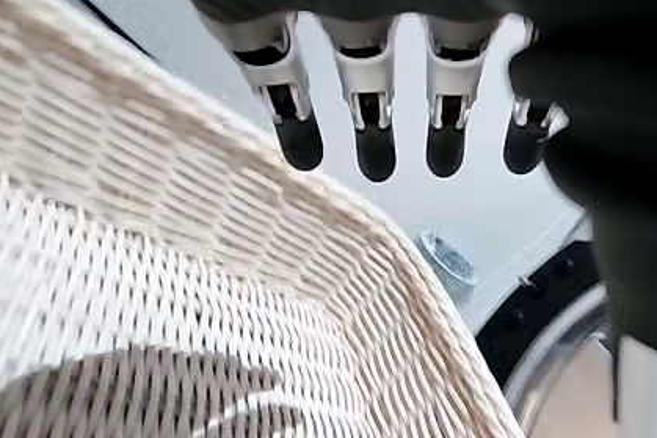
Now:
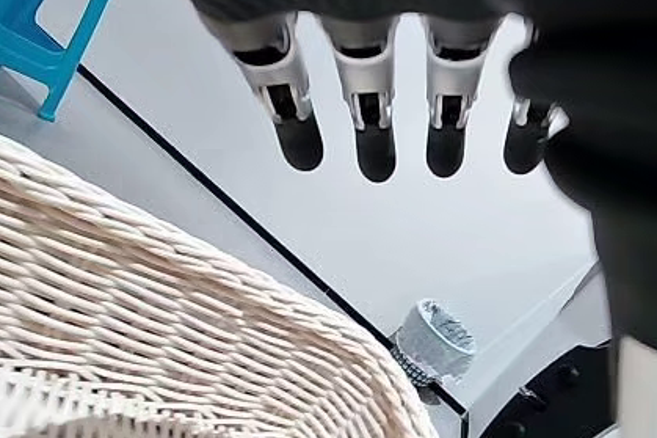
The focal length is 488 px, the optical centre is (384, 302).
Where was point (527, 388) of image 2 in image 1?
[528, 279]
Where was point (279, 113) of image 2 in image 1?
on the gripper
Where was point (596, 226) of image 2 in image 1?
on the gripper
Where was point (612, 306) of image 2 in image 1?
on the gripper
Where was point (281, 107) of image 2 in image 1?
on the gripper
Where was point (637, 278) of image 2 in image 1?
on the gripper
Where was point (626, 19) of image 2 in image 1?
on the gripper
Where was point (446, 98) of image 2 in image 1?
on the gripper
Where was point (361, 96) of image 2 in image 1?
on the gripper
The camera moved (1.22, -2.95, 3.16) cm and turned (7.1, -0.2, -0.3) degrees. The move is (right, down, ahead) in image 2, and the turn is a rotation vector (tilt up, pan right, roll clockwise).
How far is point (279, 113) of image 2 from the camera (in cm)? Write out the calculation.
Match in image 1: it moves with the camera, so can't triangulate
Depth ≈ 14.8 cm
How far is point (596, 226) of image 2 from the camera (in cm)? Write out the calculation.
Match in image 1: it moves with the camera, so can't triangulate
Depth ≈ 6.2 cm
